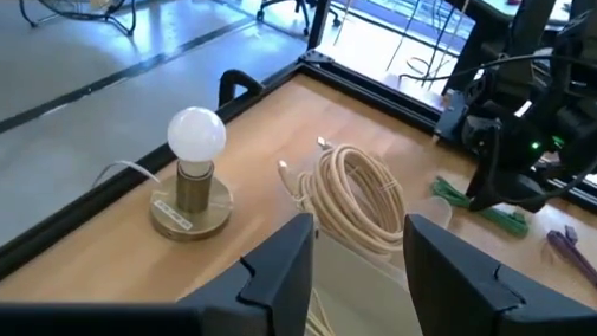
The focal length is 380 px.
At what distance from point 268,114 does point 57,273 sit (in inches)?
15.36

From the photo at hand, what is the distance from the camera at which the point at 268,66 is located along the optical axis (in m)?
2.556

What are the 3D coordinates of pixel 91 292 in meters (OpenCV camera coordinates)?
(-0.207, 0.125, 0.396)

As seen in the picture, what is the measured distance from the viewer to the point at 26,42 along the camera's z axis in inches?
86.46

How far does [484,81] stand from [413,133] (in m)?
0.158

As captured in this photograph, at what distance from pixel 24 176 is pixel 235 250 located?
4.779 feet

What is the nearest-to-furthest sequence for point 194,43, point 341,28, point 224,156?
1. point 224,156
2. point 194,43
3. point 341,28

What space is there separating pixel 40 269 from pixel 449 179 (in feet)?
1.900

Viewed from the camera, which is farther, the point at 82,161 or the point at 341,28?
the point at 341,28

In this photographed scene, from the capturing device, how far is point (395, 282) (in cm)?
38.6

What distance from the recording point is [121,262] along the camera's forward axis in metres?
0.425

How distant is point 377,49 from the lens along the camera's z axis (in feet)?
9.522

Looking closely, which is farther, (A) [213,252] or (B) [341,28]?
(B) [341,28]

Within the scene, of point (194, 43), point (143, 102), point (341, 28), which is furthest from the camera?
point (341, 28)

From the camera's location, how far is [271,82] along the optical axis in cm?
72.6

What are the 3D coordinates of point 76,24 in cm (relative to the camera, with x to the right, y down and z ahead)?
(-138.2, -89.7, 244.3)

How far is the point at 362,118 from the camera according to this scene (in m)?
0.727

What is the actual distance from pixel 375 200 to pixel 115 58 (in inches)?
87.39

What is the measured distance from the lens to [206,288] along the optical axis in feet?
0.216

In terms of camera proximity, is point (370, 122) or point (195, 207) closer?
point (195, 207)

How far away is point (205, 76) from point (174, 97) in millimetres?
290

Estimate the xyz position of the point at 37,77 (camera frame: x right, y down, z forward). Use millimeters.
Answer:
(-1316, -458, 1993)

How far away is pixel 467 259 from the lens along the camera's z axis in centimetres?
7.4
